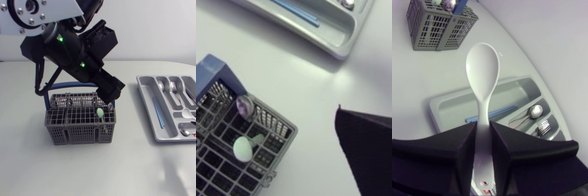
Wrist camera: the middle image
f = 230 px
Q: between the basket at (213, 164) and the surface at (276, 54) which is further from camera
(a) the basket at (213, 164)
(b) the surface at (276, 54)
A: b
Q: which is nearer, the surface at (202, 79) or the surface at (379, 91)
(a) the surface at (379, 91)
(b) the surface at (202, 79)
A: b
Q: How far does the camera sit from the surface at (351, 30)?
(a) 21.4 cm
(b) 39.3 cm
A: b
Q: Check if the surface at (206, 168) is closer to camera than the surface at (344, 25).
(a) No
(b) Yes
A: b
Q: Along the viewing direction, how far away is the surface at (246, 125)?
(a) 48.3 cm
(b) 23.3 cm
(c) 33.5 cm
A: b
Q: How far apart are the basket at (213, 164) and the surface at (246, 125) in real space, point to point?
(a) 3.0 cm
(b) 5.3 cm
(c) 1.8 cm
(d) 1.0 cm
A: b
